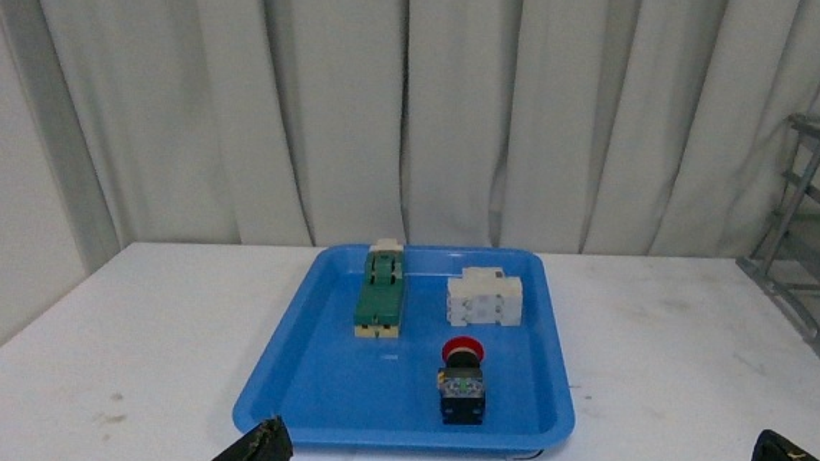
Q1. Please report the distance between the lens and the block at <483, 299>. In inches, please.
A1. 22.9 in

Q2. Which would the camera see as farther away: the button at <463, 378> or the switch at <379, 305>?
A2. The switch

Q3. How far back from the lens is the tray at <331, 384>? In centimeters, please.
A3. 50.9 cm

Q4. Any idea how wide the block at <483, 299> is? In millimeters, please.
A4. 75 mm

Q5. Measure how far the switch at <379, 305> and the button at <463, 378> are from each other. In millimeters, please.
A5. 143 mm

